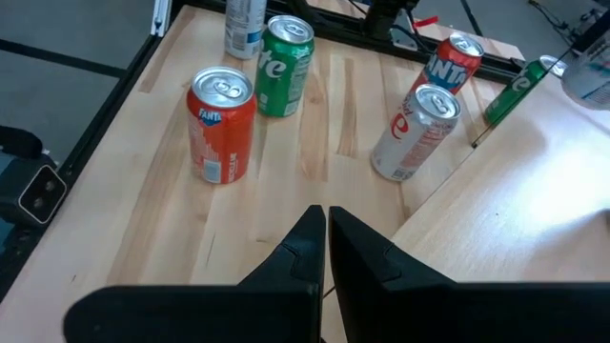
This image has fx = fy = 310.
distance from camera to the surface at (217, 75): 287 mm
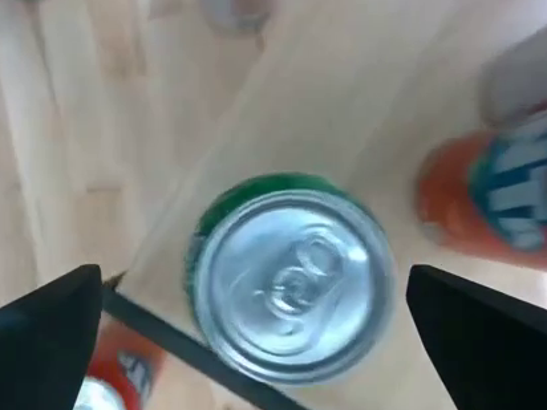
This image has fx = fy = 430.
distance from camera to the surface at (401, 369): 250 mm
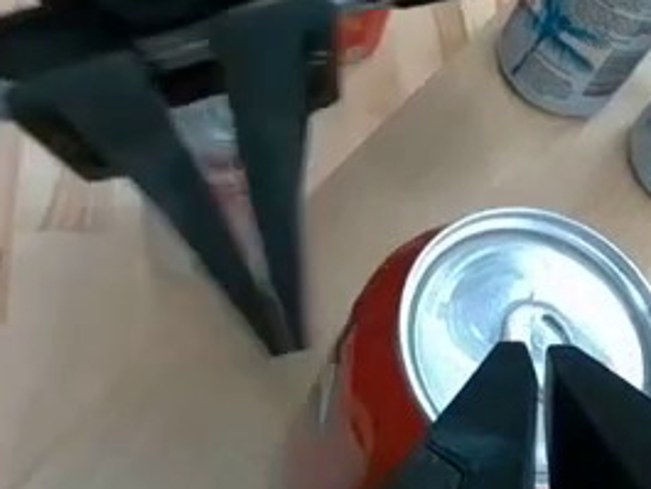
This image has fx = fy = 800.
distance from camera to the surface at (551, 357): 97 mm
